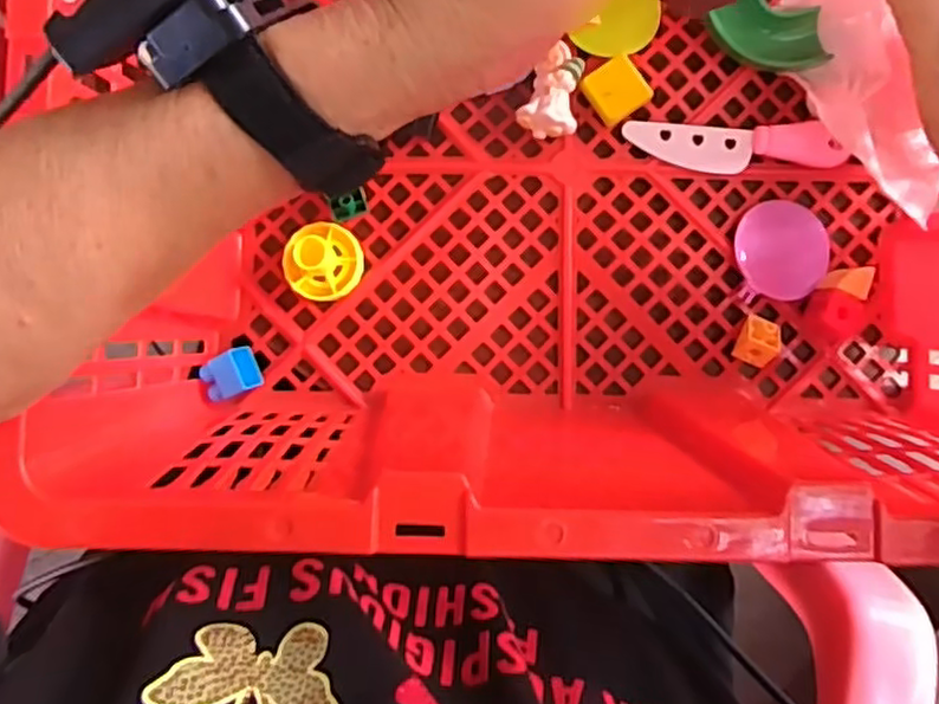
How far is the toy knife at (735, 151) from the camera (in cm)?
44.7
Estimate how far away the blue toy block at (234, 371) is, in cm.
43.0
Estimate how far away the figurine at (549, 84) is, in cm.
44.2
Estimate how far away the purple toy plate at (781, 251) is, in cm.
44.6
